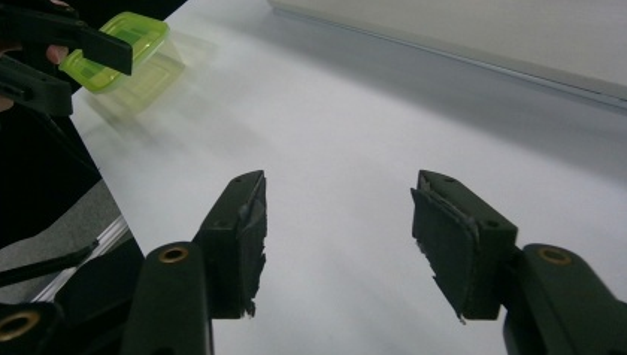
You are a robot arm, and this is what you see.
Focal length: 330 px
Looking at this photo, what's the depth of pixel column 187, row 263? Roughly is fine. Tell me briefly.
Depth: 7 cm.
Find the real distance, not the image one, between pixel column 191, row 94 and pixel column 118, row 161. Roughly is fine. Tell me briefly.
Roughly 10 cm.
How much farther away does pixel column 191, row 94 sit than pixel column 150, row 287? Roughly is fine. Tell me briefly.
29 cm, approximately.
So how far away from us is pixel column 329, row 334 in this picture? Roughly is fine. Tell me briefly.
Around 18 cm.
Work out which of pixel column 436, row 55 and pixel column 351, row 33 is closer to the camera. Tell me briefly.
Pixel column 436, row 55 sits closer.
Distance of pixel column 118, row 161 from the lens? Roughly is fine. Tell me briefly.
Around 33 cm.
